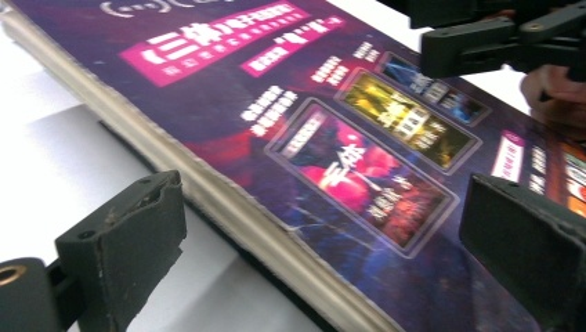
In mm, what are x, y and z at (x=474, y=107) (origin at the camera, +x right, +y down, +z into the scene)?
(112, -36, 184)

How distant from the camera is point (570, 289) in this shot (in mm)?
60

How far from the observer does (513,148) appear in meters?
0.167

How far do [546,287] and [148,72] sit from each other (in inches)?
6.03

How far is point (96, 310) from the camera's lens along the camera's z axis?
0.217ft

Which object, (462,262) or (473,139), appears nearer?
(462,262)

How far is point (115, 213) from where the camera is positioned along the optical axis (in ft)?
0.233

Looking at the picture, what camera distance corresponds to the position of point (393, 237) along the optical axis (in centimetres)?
12.1

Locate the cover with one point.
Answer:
(360,159)

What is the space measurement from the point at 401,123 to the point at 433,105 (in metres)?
0.031

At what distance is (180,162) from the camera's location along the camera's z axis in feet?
0.357

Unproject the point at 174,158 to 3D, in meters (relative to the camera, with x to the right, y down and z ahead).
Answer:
(-0.043, -0.003, 0.110)

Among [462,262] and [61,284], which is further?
[462,262]

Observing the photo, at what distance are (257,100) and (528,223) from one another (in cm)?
10.9

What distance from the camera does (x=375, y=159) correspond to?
14.3 cm

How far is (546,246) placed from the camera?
65mm

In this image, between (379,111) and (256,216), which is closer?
(256,216)
